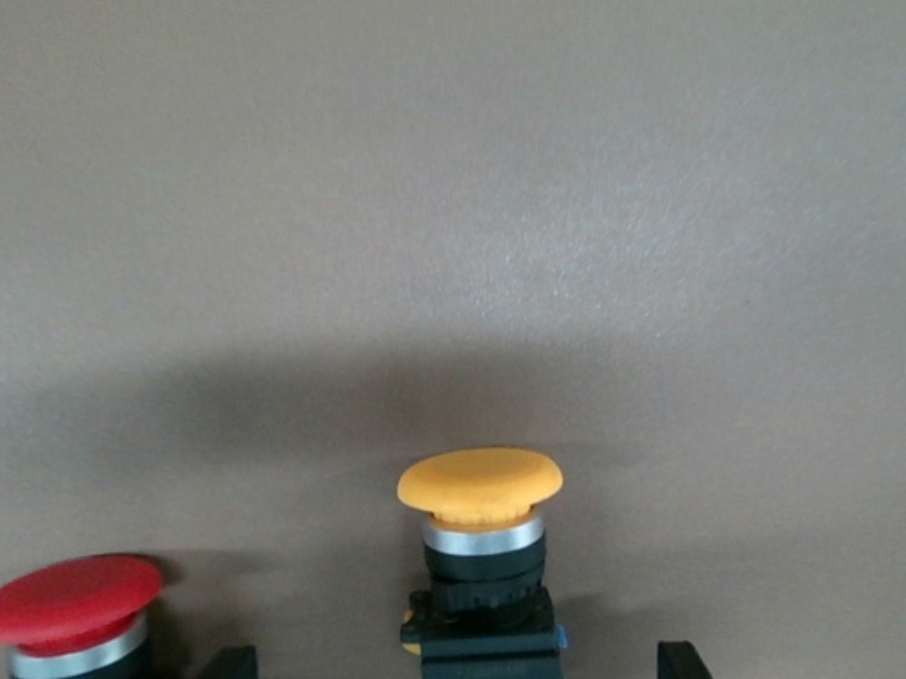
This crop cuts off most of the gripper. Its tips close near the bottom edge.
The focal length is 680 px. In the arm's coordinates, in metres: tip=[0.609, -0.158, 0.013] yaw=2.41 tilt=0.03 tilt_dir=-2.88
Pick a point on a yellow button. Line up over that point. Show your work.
Yellow button: pixel (480, 585)
Going straight down, the gripper lands at: (457, 656)
Gap right in the image ≈ 0.005 m
Gap up in the image ≈ 0.018 m
Image right, in the arm's axes = (cos(yaw), sin(yaw)) = (cos(2.41), sin(2.41)) = (-0.744, 0.668)
Image up, in the arm's axes = (-sin(yaw), cos(yaw)) = (-0.668, -0.744)
Move = gap right · image right + gap up · image up = 0.005 · (-0.744, 0.668) + 0.018 · (-0.668, -0.744) = (-0.016, -0.010) m
Goal = tip + move = (0.609, -0.158) + (-0.016, -0.010) = (0.593, -0.168) m
Distance to move = √((-0.016)² + (-0.010)²) = 0.019 m
Lined up to begin with (within 0.02 m)? 0.019 < 0.02, so yes
